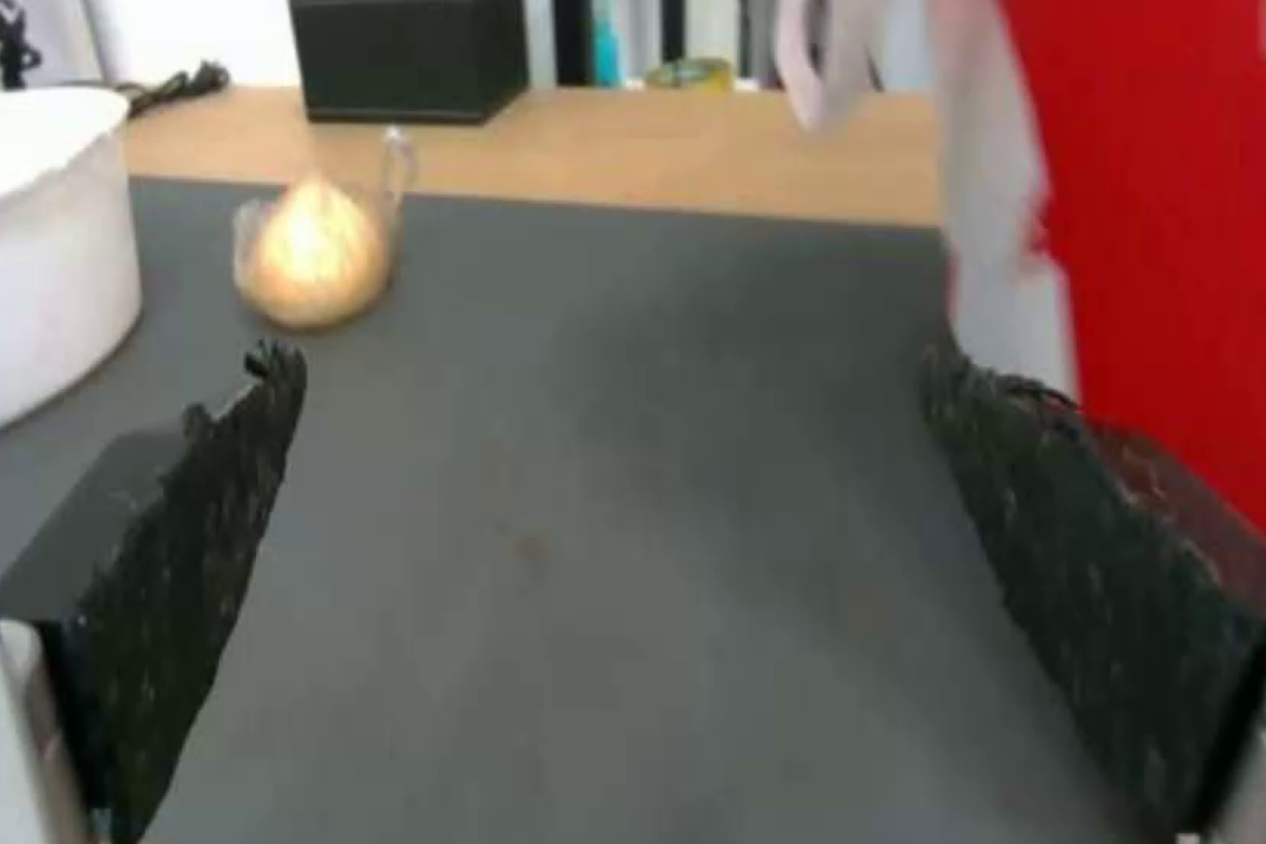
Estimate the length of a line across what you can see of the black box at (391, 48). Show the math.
Actual size ≈ 22.6 cm
Edge pixels: (298, 54), (524, 41)
Apparent size = √((524 - 298)² + (54 - 41)²) = 226 px
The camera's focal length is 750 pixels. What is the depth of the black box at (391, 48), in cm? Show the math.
Distance = focal length · actual size / apparent size = 750 · 22.6 / 226 = 75.0 cm
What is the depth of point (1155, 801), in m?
0.081
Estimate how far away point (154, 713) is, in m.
0.084
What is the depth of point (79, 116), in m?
0.485
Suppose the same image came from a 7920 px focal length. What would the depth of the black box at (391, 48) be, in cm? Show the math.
Distance = focal length · actual size / apparent size = 7920 · 22.6 / 226 = 792.0 cm
